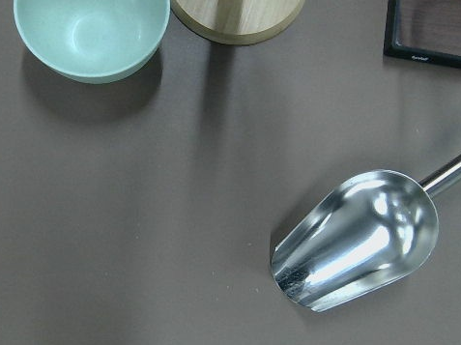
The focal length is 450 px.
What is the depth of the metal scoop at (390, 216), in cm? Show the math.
Physical size ≈ 9.2 cm
Opposite edges: (371, 172), (413, 270)
Size in the image = √((413 − 371)² + (270 − 172)²) = 107 px
Distance from the camera = focal length × physical size / size in the image = 450 × 9.2 / 107 = 38.7 cm
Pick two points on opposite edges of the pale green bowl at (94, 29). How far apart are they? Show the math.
Physical size ≈ 12.5 cm
Opposite edges: (17, 29), (164, 29)
Size in the image = 164 − 17 = 147 px
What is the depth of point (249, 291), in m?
0.414
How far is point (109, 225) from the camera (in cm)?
41.7
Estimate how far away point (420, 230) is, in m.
0.393
